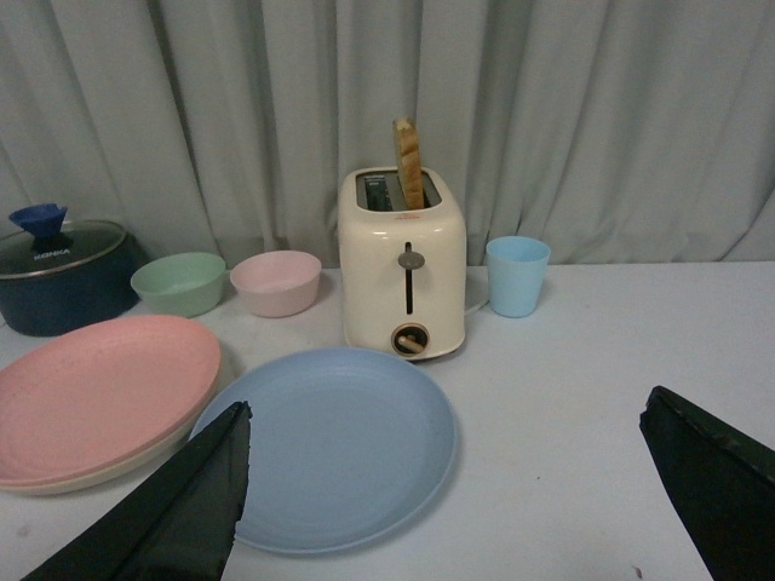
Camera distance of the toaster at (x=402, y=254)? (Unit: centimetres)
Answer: It's 44.4 cm away.
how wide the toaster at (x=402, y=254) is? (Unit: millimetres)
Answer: Just about 125 mm.
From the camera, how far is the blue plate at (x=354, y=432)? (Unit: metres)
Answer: I'd say 0.435 m.
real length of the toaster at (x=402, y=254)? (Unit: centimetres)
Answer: around 18.4 cm
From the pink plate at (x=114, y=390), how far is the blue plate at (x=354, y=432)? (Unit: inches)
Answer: About 10.2 in, straight-line.
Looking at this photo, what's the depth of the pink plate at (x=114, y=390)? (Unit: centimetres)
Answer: The camera is 49.1 cm from the pink plate at (x=114, y=390).
